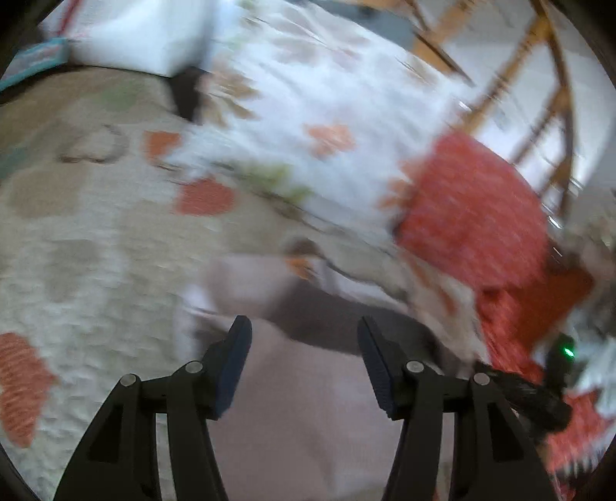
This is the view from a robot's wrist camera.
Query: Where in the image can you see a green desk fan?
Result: I'd need a view that shows the green desk fan, and this one doesn't.
Query: Work out how far the red patterned cushion is from the camera's viewpoint. Measure in m. No need to be exact.
Result: The depth is 0.48 metres.
Query: Find the small garment. Give the pixel, then the depth in m.
Result: (308, 404), 0.20 metres
Query: At which pixel can you see the white floral pillow, and how far away, in m?
Result: (308, 115), 0.30 metres
Query: Of pixel (348, 296) and pixel (411, 214), which sits deeper in the scene?
Result: pixel (411, 214)
